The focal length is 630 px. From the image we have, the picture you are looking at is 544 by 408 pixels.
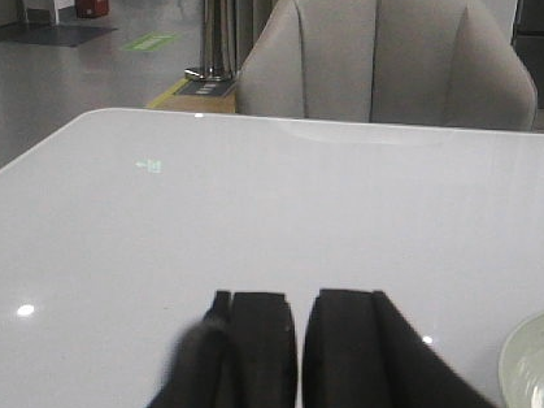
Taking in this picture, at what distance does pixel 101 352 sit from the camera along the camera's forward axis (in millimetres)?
406

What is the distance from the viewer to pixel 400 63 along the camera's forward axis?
0.978m

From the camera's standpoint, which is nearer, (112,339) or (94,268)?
(112,339)

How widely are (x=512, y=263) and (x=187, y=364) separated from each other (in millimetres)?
475

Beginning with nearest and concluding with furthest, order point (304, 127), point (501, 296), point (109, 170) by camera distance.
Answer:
point (501, 296), point (109, 170), point (304, 127)

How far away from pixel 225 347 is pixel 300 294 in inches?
14.88

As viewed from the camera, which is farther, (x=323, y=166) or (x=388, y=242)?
(x=323, y=166)

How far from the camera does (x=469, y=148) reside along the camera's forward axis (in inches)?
30.59

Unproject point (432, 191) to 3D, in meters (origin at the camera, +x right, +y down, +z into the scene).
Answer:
(0.166, -0.013, 0.649)

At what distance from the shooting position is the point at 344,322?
0.101 m

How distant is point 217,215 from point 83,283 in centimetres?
14.9

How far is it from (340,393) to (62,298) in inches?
16.05

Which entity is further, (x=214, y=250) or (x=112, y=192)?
(x=112, y=192)

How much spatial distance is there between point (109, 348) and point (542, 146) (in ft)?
1.999

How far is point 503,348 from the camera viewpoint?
371 mm

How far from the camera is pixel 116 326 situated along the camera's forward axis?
0.432 meters

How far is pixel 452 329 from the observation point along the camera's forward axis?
0.432 meters

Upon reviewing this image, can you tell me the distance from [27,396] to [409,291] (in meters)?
0.265

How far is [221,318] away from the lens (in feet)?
0.336

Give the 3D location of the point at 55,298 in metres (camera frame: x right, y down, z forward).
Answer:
(-0.153, 0.066, 0.461)

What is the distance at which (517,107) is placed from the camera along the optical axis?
2.943 ft

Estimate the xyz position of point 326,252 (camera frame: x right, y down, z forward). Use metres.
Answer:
(0.045, 0.041, 0.529)

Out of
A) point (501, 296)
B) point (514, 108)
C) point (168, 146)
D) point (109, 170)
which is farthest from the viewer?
point (514, 108)
